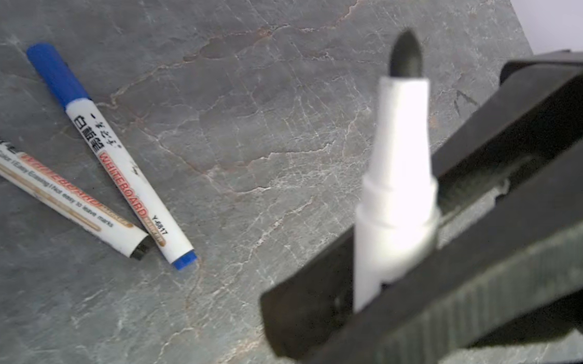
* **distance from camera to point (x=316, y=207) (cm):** 27.3
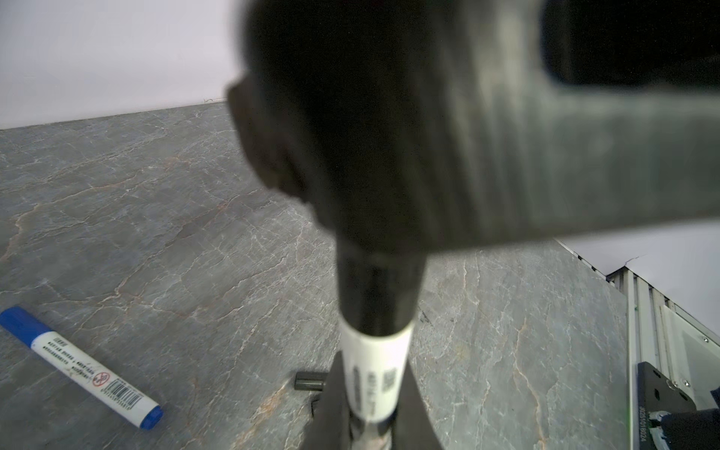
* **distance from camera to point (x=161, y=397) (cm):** 19.2
